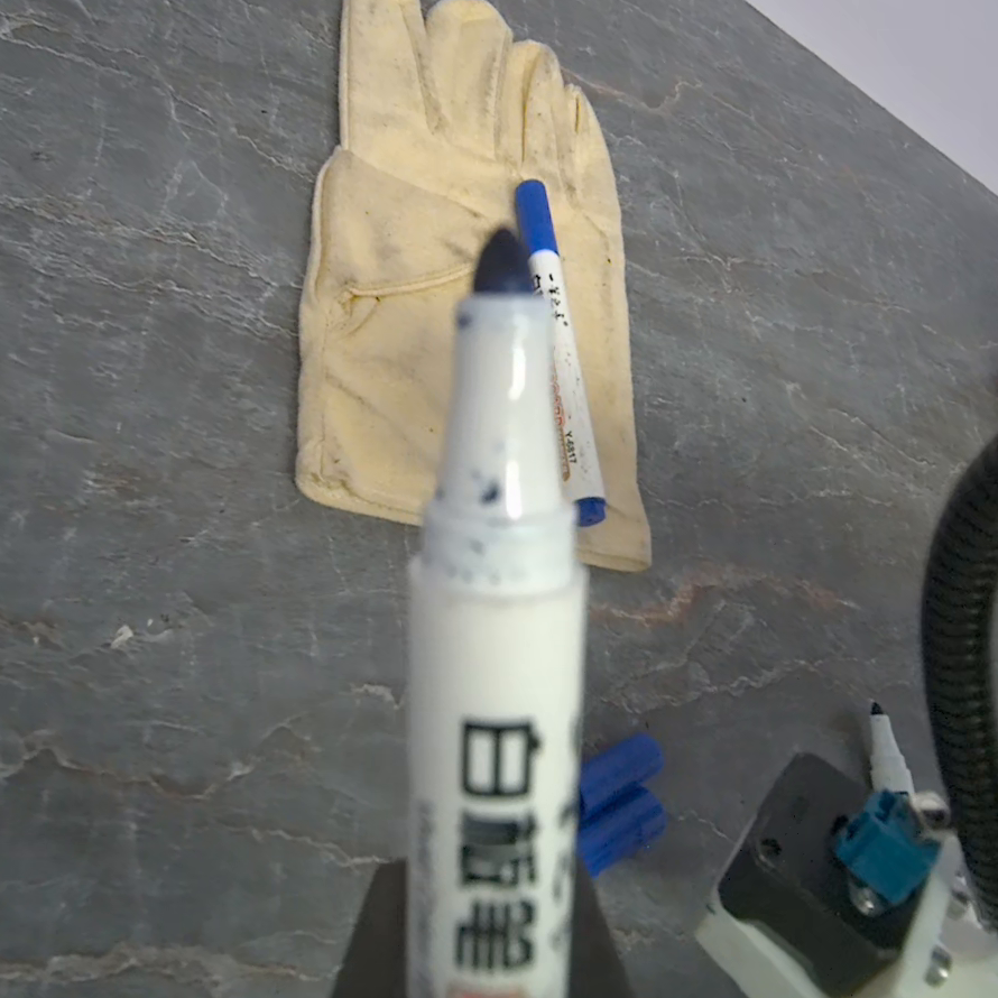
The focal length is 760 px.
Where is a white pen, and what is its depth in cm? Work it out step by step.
Position in the image: (495, 574)
Edge pixels: (407, 693), (581, 697)
Apparent size = sqrt((581 - 407)**2 + (697 - 693)**2) = 174 px
Actual size ~ 1.2 cm
Distance = focal length * actual size / apparent size = 760 * 1.2 / 174 = 5.2 cm
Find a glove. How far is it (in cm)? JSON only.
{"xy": [464, 116], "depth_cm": 32.0}
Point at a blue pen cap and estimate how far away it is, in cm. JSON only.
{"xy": [532, 204], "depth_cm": 30.6}
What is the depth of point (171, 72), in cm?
27.1
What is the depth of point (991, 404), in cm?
45.5
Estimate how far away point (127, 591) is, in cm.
19.9
